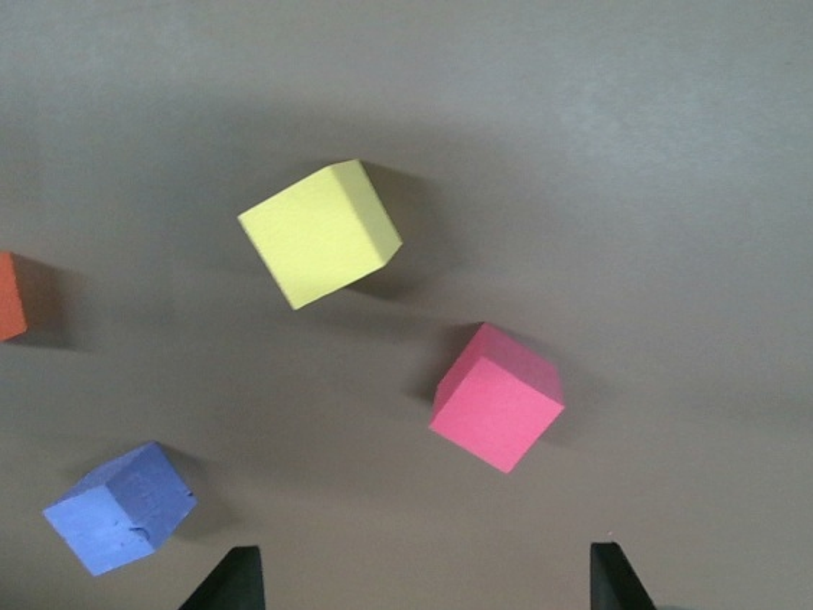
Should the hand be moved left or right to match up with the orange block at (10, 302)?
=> Looks like left.
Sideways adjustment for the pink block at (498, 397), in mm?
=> 32 millimetres right or so.
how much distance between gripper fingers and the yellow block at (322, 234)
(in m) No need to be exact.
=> About 0.19 metres.
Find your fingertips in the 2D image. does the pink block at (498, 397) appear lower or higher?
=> The pink block at (498, 397) is higher in the 2D image.
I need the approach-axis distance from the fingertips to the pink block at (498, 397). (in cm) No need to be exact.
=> 17 centimetres in the pointing direction.
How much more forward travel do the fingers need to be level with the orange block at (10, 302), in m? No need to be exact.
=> 0.23 metres.
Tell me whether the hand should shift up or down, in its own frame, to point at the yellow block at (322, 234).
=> You'd move up.
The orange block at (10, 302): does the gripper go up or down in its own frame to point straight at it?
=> The gripper should go up.
